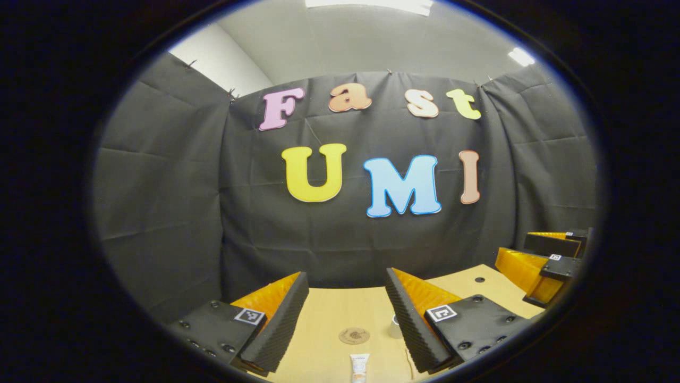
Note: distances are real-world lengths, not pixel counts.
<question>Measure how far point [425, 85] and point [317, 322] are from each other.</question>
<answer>1.435 m</answer>
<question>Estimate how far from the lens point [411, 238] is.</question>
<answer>0.753 m</answer>
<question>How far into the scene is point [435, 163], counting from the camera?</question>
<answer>0.728 m</answer>
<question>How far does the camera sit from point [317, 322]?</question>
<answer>0.455 m</answer>
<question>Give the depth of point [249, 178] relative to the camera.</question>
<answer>0.859 m</answer>
